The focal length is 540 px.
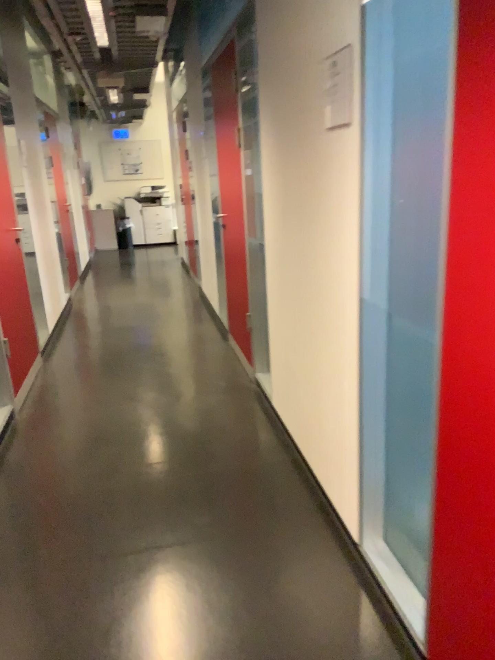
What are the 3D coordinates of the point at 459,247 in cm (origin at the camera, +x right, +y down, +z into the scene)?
(44, -15, 111)

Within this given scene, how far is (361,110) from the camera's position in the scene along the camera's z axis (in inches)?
61.7

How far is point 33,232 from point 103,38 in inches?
64.6

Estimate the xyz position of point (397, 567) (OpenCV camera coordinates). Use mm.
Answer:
(493, 799, 1778)

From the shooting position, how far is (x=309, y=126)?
1.94m

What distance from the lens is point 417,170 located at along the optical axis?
1.41 meters

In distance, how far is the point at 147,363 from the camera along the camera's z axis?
4.12 metres

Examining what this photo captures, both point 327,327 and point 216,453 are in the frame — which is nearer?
point 327,327

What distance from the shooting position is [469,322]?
3.66 feet

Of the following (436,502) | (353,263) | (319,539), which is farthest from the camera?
(319,539)

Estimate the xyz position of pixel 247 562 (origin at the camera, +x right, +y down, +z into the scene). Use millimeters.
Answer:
(4, 874, 1985)

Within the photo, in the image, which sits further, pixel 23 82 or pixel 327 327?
pixel 23 82

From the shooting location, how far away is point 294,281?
2.36m

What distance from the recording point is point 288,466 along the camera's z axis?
8.55 feet

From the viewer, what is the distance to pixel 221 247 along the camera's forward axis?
13.9 feet

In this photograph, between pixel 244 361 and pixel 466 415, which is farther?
pixel 244 361

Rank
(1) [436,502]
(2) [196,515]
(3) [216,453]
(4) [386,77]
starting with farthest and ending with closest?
(3) [216,453] > (2) [196,515] > (4) [386,77] > (1) [436,502]

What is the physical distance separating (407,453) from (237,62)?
8.10 feet

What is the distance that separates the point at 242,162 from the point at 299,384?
5.02ft

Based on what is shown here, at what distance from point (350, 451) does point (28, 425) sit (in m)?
2.10

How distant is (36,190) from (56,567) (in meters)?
3.50

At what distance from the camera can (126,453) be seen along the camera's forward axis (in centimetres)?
280

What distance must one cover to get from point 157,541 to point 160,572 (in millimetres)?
177
